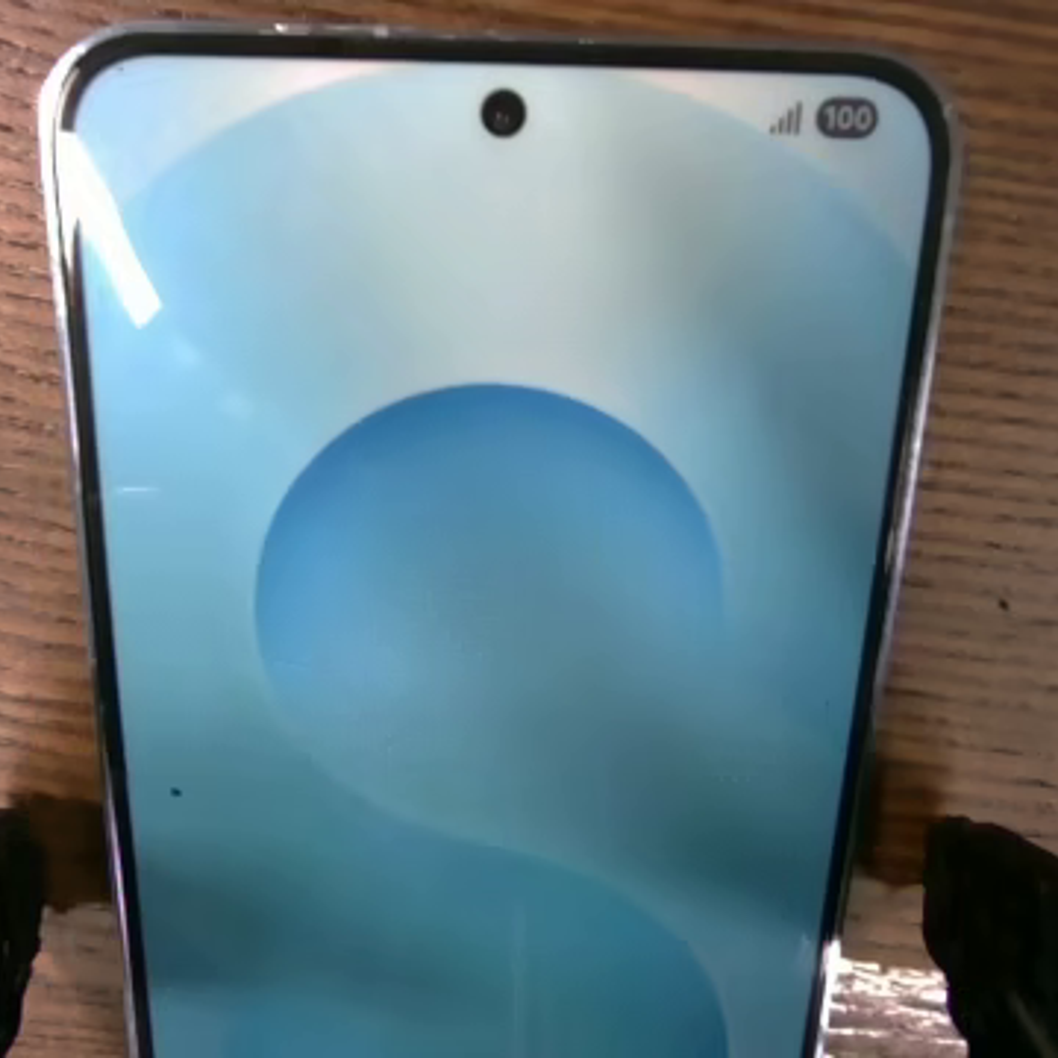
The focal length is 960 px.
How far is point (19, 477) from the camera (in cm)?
8.9
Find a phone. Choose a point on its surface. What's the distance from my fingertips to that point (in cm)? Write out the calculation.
Where the fingertips would meet: at (491, 870), depth ≈ 9.5 cm
Phone: at (495, 289), depth ≈ 7.9 cm
Ahead = object depth - fingertip depth = 7.9 - 9.5 = -1.6 cm
Right of the fingertips ≈ 0.0 cm
Down from the fingertips ≈ -5.4 cm
Straight-line distance = √(ahead² + right² + down²) = √((-1.6)² + 0.0² + (-5.4)²) = 5.6 cm
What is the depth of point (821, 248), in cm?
7.8
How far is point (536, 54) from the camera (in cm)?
7.5
